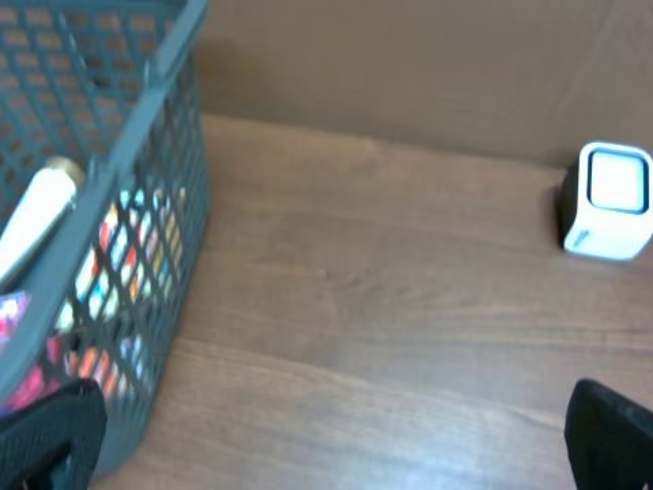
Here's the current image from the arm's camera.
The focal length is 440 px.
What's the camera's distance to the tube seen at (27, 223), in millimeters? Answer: 482
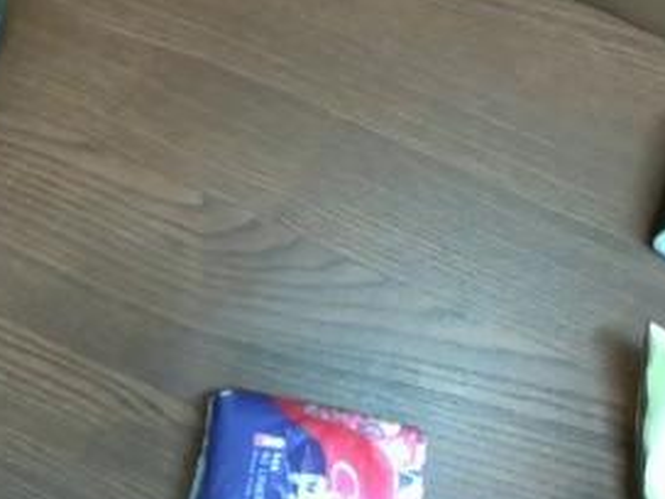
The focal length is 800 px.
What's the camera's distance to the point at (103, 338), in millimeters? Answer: 496
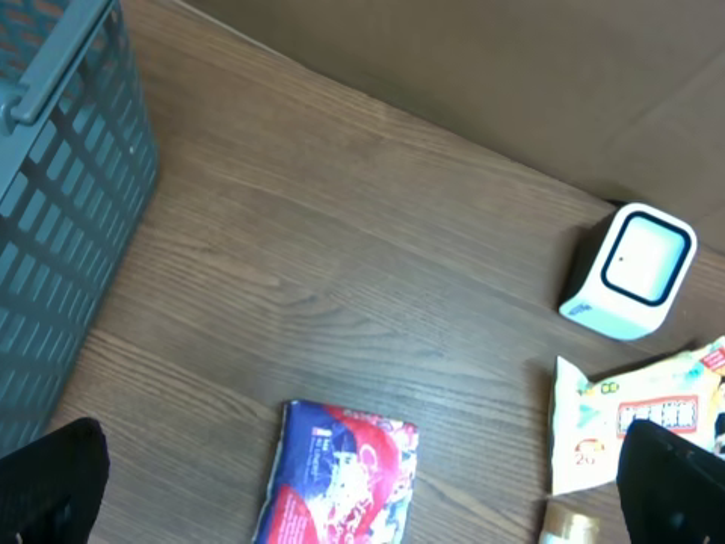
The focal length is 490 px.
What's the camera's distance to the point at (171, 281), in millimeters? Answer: 507
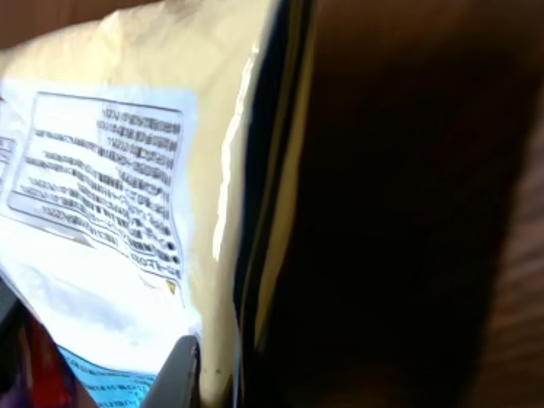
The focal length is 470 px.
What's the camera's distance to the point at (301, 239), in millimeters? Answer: 118
